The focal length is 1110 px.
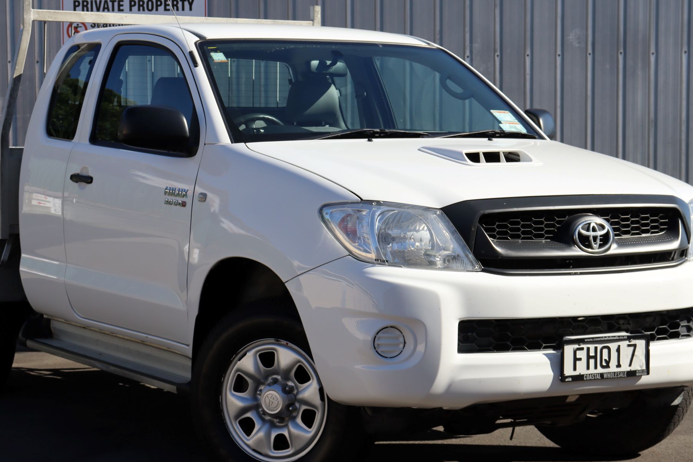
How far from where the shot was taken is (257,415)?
4439mm

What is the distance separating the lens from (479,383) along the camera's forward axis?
3929mm

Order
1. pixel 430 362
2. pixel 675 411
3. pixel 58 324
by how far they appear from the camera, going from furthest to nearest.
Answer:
1. pixel 58 324
2. pixel 675 411
3. pixel 430 362

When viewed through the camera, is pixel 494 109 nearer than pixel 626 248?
No

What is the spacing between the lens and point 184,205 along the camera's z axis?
15.6 feet

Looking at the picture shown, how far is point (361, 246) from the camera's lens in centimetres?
398

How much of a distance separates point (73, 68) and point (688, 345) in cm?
351

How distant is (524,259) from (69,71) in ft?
10.1

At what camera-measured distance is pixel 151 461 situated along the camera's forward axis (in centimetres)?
518

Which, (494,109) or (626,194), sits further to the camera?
(494,109)

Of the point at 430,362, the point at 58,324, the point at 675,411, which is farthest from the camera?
the point at 58,324

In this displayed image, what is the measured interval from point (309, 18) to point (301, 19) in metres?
0.08

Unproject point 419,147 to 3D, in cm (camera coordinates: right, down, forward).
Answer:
(31, -36, 474)

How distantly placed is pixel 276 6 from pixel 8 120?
144 inches

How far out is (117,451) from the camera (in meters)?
5.40

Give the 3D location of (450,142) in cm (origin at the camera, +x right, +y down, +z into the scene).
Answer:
(46, -39, 496)

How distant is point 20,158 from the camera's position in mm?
6191

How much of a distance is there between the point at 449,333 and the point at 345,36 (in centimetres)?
230

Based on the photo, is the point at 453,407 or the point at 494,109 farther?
the point at 494,109

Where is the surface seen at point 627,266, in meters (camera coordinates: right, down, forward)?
(1.06, 0.13, 4.22)

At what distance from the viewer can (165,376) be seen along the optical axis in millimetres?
4985

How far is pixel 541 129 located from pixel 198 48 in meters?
1.82

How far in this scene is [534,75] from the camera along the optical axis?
30.2ft
